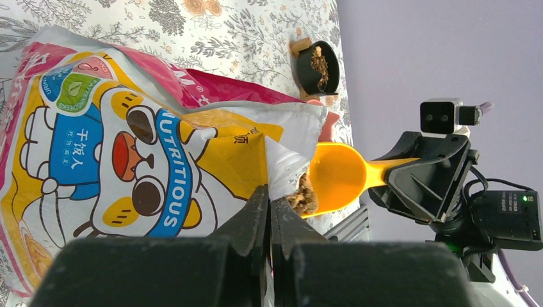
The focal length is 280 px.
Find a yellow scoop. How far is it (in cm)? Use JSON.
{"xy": [344, 175], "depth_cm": 24.1}
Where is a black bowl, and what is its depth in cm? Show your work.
Position in the image: (310, 76)
Edges: (317, 41), (317, 95)
Size in the image = 95 - 41 = 54 px
Actual size: about 12.5 cm
Depth = focal length * actual size / size in the image = 280 * 12.5 / 54 = 64.8 cm
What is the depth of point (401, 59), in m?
0.752
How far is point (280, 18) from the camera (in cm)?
61.5
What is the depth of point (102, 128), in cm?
19.0
